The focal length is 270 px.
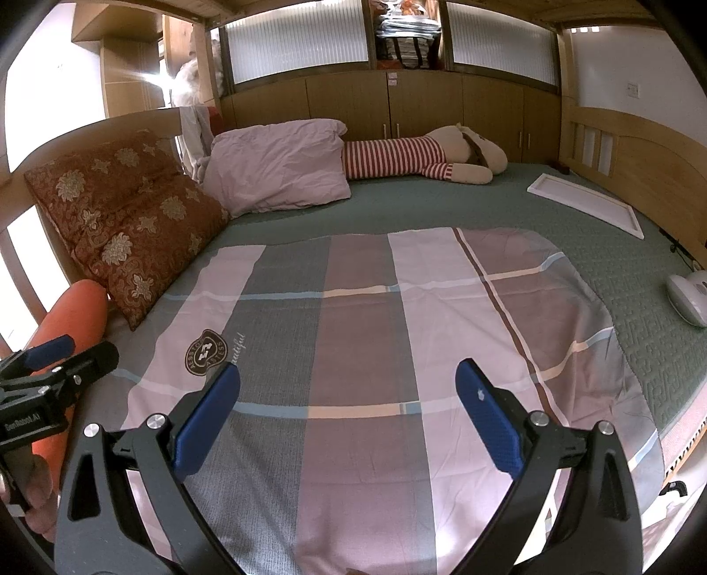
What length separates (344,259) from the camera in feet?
1.688

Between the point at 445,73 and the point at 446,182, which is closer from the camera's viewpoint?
the point at 446,182

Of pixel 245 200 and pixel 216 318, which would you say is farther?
pixel 245 200

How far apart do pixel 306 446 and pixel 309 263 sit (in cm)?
34.4

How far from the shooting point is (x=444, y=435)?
0.769 ft

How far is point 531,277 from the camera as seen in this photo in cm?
40.8

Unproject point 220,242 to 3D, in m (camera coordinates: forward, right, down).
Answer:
(0.653, -0.340, -0.120)

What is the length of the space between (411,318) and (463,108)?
124.1 centimetres

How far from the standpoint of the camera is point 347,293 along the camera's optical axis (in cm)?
43.2

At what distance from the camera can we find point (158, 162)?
0.532 m

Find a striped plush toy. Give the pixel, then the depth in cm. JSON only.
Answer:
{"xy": [424, 155], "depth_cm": 89.5}

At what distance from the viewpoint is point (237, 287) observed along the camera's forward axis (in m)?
0.478

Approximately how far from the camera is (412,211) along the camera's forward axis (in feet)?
2.210

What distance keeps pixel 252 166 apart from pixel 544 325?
0.872 metres

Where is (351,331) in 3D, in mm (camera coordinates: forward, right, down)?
(368, 2, 59)

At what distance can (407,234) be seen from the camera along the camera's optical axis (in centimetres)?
57.2

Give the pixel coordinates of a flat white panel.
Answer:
[588,204]

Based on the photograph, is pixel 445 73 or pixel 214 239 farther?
pixel 445 73

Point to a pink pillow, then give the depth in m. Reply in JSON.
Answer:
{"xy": [283, 168], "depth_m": 0.770}

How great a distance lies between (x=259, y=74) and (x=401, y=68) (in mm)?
721

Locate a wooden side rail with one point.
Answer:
(628, 151)
